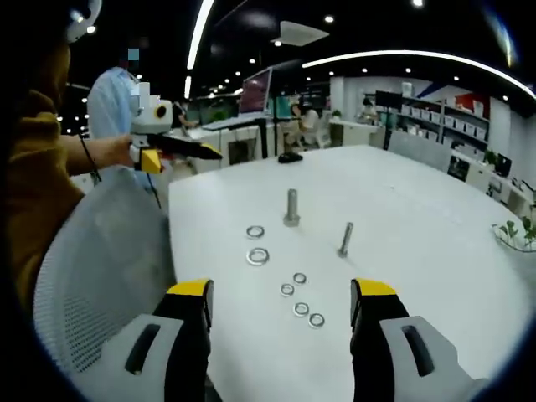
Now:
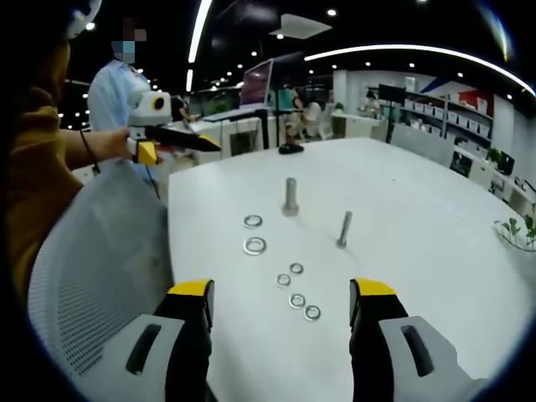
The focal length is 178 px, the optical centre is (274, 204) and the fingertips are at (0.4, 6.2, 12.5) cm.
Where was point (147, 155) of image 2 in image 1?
[151, 163]
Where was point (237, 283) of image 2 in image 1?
[240, 292]
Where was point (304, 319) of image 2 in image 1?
[307, 327]
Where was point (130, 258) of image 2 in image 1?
[131, 265]
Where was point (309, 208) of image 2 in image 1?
[310, 218]
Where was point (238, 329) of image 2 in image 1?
[239, 335]
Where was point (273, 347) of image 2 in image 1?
[277, 353]
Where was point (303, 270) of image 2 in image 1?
[306, 280]
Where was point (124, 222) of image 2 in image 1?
[126, 231]
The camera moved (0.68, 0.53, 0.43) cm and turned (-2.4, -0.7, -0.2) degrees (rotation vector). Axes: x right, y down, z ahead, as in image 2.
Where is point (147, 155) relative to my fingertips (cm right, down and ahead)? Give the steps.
Same point in image 1: (151, 163)
Lens distortion: too large to triangulate
Depth ≈ 19.1 cm
Right of the camera ≈ -17.3 cm
Down from the camera ≈ -6.7 cm
Offset = (right, down, depth) - fingertips = (-17.3, -6.7, 19.1) - (0.4, 6.2, 12.5) = (-17.7, -12.9, 6.6) cm
Between the fingers? no
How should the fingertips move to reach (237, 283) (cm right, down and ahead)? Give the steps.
Same point in image 1: (240, 292)
Lens distortion: small
Corrected for the turn = (240, 292) rotated by (2.4, 0.7, 0.2) degrees = (243, 283)
Disparity in x = 243 - 237 = 6 px, too small to triangulate
Depth ≈ 20.3 cm
Right of the camera ≈ -4.6 cm
Down from the camera ≈ 9.8 cm
Offset = (right, down, depth) - fingertips = (-4.6, 9.8, 20.3) - (0.4, 6.2, 12.5) = (-5.0, 3.6, 7.8) cm
Between the fingers? no
